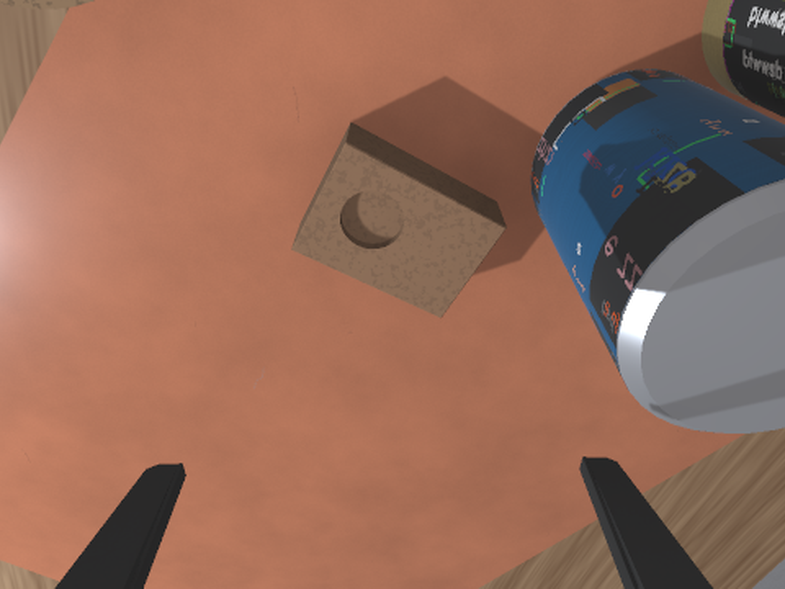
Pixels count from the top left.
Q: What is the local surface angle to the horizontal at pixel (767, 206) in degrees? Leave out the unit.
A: 44
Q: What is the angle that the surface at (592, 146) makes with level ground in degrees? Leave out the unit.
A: 90
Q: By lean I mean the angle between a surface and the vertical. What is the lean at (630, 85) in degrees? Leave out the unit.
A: 0
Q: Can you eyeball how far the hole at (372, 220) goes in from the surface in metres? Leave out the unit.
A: 0.004
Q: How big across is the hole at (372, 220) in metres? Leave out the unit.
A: 0.024
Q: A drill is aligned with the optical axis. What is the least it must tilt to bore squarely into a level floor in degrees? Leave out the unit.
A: 33
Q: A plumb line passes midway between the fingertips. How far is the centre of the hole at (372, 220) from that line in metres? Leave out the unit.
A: 0.021
